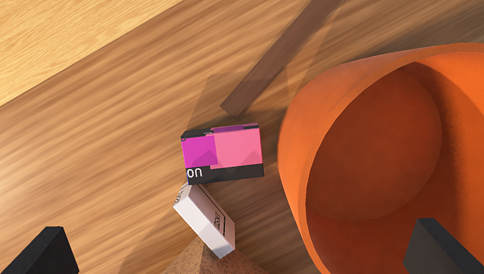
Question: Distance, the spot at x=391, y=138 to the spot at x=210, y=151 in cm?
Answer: Around 17.0 cm.

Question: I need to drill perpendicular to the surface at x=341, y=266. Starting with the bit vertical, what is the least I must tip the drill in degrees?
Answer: Around 89°.

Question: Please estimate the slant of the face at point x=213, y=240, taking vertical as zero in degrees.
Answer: Around 90°.

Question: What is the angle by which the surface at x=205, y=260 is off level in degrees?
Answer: Around 90°.

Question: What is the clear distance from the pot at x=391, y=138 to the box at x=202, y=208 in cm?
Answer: Around 5.9 cm.

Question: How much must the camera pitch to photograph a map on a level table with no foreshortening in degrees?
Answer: Around 13°.

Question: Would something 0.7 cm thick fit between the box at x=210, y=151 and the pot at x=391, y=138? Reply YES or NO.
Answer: YES.

